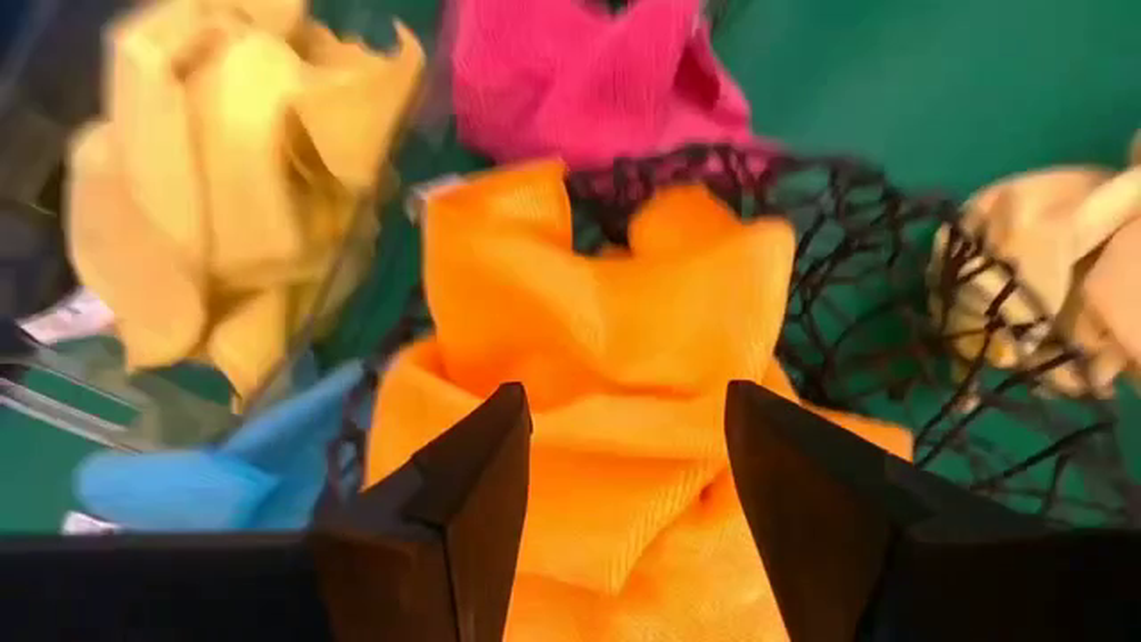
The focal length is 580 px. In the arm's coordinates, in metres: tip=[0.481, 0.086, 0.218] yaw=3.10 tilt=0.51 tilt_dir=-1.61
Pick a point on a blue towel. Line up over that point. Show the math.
Blue towel: at (243, 484)
Where the gripper would land: (600, 417)
Offset right in the image ~ -0.123 m
Offset up in the image ~ -0.024 m
Image right, in the arm's axes = (cos(yaw), sin(yaw)) = (cos(3.10), sin(3.10)) = (-0.999, 0.042)
Image up, in the arm's axes = (-sin(yaw), cos(yaw)) = (-0.042, -0.999)
Move = offset right * image right + offset up * image up = -0.123 * (-0.999, 0.042) + (-0.024) * (-0.042, -0.999) = (0.124, 0.019) m
New position = tip + move = (0.481, 0.086) + (0.124, 0.019) = (0.605, 0.105) m
Distance to move = sqrt(0.124**2 + 0.019**2) = 0.125 m
Lined up to begin with (within 0.02 m)? 0.125 >= 0.02, so no
